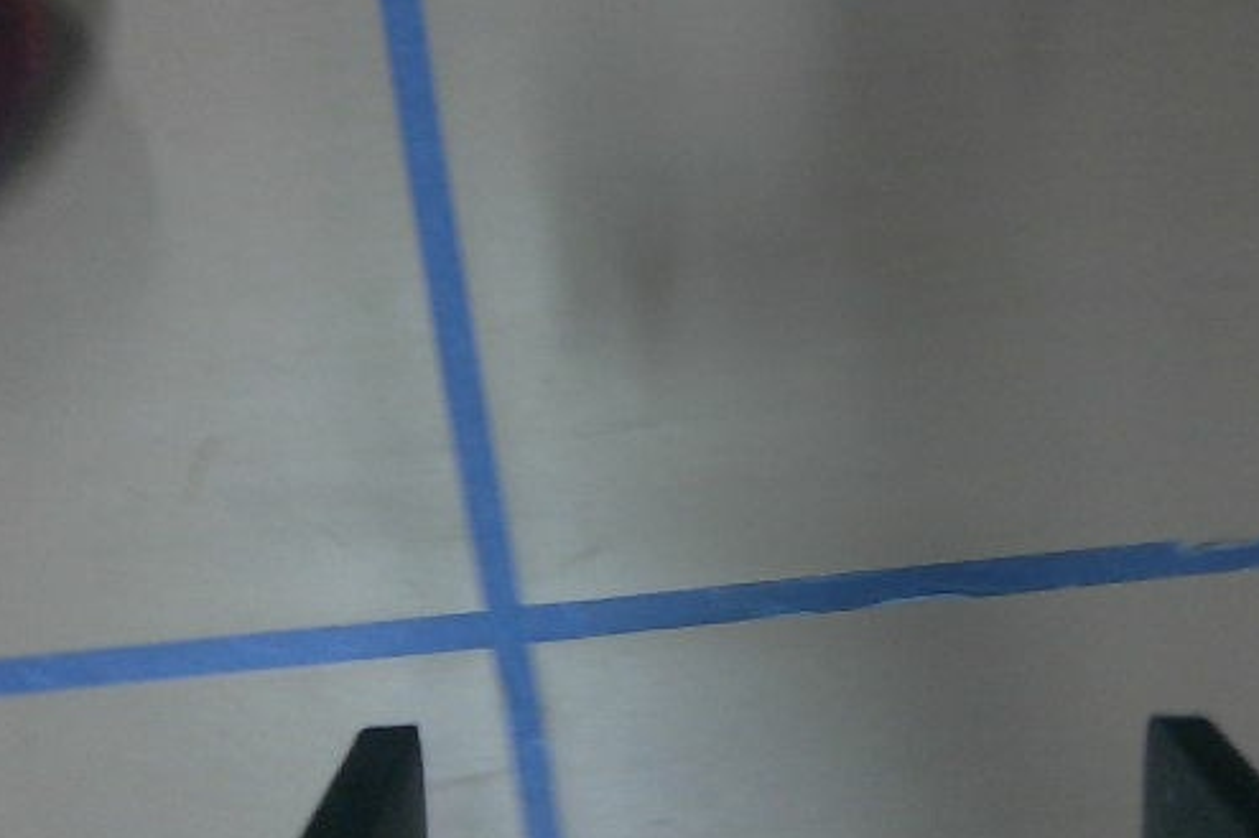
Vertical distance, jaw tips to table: 14.0 cm.
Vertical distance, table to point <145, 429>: 0.0 cm.
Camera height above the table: 29.0 cm.
